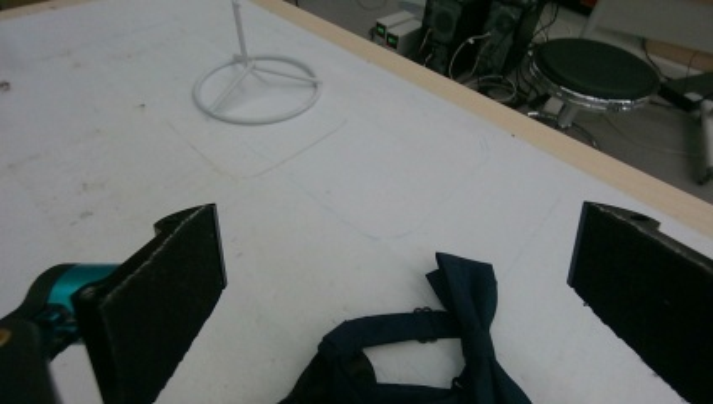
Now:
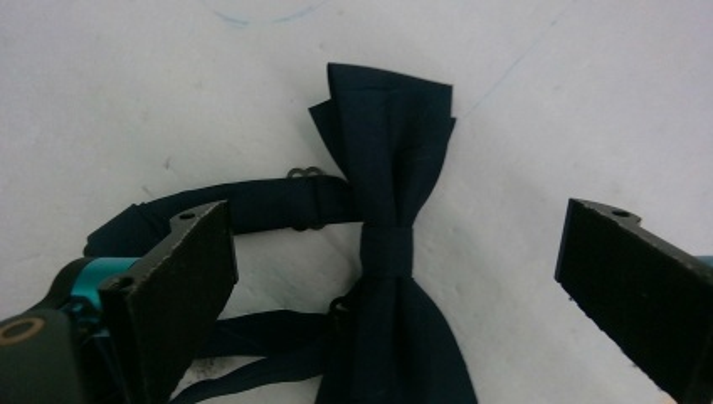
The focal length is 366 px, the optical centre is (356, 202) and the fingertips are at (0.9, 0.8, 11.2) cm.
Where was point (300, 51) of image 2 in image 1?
[408, 251]
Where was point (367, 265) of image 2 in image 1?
[468, 356]
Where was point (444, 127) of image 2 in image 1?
[493, 285]
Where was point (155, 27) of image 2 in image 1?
[334, 241]
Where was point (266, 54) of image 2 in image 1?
[391, 253]
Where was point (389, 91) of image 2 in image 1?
[463, 266]
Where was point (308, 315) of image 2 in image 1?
[439, 389]
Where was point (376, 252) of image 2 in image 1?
[475, 344]
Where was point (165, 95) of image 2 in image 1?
[341, 273]
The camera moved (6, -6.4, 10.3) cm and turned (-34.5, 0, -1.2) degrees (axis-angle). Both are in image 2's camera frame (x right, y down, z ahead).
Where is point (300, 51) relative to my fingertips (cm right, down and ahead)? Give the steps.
In image 1: (408, 251)
Lens distortion: small
Corrected for the turn = (408, 251) rotated by (34.5, 0, 1.2) degrees = (415, 18)
Parallax in x = 415 - 300 = 115 px
Pixels from centre = 415 - 356 = 59 px
Depth = (focal length * move right - pixels from centre * move ahead) / parallax = (366 * 6 - 59 * 10.3) / 115 = (2196 - 607.7) / 115 = 1588.3 / 115 = 13.8 cm
Right of the camera = (x - centre x) * depth / focal length = (300 - 356) * 13.8 / 366 = -2.1 cm
Down from the camera = (y - centre y) * depth / focal length = (51 - 202) * 13.8 / 366 = -5.7 cm
From the fingertips = (right, down, depth) - fingertips = (-2.1, -5.7, 13.8) - (0.9, 0.8, 11.2) = (-3.0, -6.5, 2.6) cm
If I closed now, would that point be between the fingertips? no
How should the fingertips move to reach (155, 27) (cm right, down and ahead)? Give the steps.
In image 1: (334, 241)
Lens distortion: small
Corrected for the turn = (334, 241) rotated by (34.5, 0, 1.2) degrees = (333, 3)
Parallax in x = 333 - 155 = 178 px
Pixels from centre = 333 - 356 = -23 px
Depth = (focal length * move right - pixels from centre * move ahead) / parallax = (366 * 6 - (-23) * 10.3) / 178 = (2196 - (-236.9)) / 178 = 2432.9 / 178 = 13.7 cm
Right of the camera = (x - centre x) * depth / focal length = (155 - 356) * 13.7 / 366 = -7.5 cm
Down from the camera = (y - centre y) * depth / focal length = (27 - 202) * 13.7 / 366 = -6.6 cm
From the fingertips = (right, down, depth) - fingertips = (-7.5, -6.6, 13.7) - (0.9, 0.8, 11.2) = (-8.4, -7.4, 2.5) cm
If I closed now, would that point be between the fingertips? no
